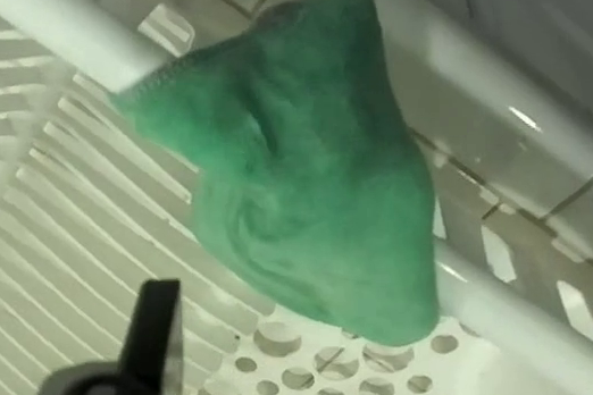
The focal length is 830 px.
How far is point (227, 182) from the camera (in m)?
0.233
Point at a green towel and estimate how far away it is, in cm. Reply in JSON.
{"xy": [272, 106], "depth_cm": 22.8}
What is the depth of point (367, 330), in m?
0.251
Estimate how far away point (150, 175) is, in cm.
36.7
